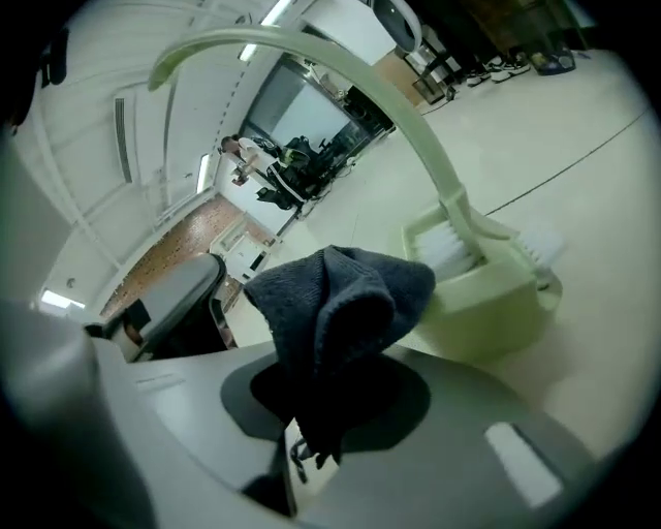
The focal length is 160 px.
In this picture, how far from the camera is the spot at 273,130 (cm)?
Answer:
280 cm
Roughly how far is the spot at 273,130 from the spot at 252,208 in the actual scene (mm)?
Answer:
2146 mm
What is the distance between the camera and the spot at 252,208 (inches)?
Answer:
161 in
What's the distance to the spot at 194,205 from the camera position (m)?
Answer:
3.33 m
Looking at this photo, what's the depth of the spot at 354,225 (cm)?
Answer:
49 cm
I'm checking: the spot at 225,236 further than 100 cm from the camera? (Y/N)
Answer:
Y
